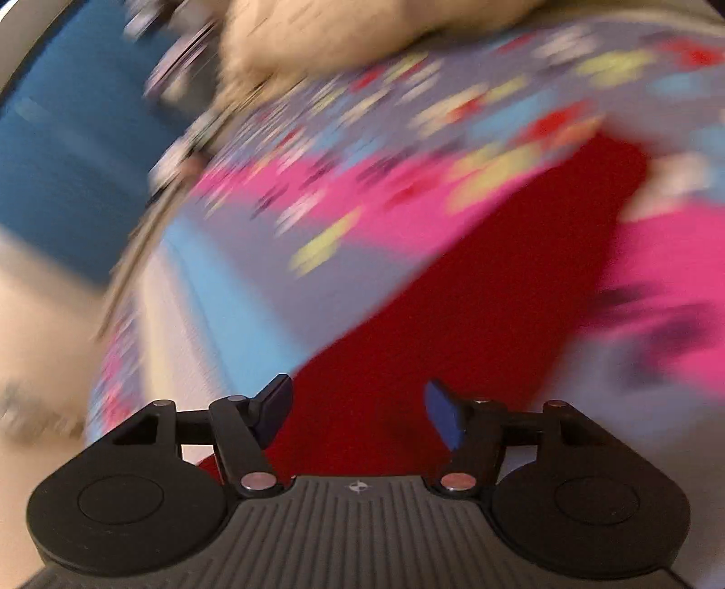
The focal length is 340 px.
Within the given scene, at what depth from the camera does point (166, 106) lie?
1.65m

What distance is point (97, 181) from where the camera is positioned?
1.72 m

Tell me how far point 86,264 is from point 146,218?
0.59m

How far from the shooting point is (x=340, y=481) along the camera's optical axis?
58mm

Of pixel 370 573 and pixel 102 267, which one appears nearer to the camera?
pixel 370 573

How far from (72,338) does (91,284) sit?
68.1cm

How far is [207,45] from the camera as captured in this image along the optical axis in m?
1.37

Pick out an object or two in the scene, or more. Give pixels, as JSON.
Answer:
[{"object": "red sweater", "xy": [435, 325]}, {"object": "floral bedspread", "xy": [316, 191]}]

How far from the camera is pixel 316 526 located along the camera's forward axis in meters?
0.05

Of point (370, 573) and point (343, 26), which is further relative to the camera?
point (343, 26)

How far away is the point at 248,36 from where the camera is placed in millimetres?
715

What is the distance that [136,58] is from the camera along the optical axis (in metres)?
1.53

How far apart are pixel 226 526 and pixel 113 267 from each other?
267.4 centimetres

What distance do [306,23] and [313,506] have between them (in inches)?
32.11

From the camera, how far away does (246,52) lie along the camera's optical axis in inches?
31.13

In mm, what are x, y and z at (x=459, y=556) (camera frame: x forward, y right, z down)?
(38, 15, 38)

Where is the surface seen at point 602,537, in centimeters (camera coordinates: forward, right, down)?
(3.5, 4.0, 3.9)

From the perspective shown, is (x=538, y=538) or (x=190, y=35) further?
(x=190, y=35)
